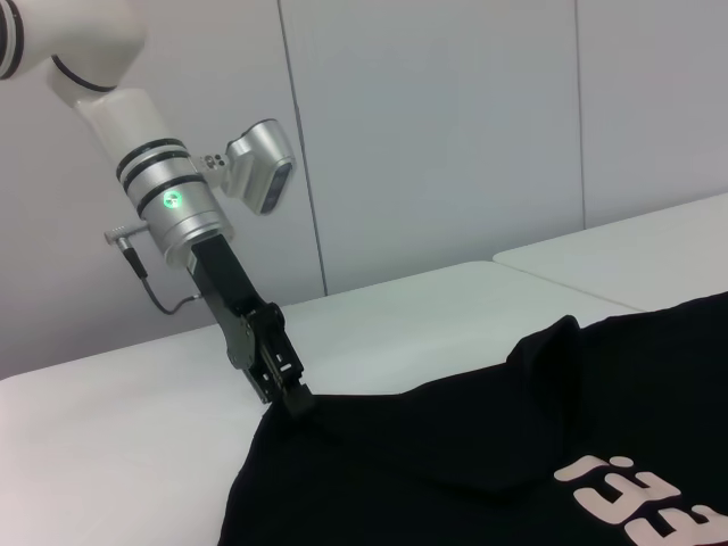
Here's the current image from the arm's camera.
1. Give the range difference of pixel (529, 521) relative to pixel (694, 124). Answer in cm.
-64.0
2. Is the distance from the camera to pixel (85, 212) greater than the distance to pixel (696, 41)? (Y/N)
N
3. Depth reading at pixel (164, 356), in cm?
71.8
